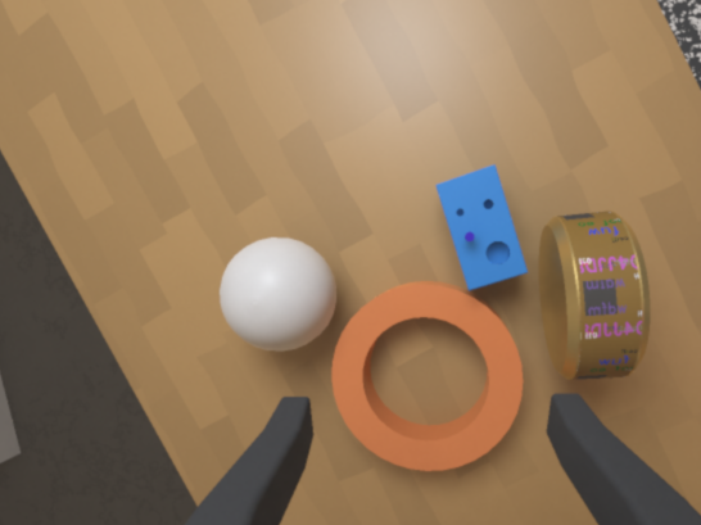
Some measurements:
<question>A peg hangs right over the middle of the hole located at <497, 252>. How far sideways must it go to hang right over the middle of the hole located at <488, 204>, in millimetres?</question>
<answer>27 millimeters</answer>
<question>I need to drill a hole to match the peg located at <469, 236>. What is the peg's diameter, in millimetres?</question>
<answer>5 millimeters</answer>
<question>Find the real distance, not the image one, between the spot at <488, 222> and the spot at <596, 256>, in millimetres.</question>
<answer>64 millimeters</answer>
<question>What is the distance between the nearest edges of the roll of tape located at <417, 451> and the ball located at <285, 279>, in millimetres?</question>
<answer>10 millimeters</answer>
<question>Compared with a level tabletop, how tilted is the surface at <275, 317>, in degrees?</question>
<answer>23°</answer>
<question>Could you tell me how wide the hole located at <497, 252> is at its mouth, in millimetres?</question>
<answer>13 millimeters</answer>
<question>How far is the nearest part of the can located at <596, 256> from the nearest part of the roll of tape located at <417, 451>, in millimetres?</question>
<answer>16 millimeters</answer>
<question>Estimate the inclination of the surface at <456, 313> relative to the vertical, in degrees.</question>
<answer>90°</answer>
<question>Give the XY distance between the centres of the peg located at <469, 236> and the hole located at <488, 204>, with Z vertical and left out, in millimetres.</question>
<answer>20 millimeters</answer>
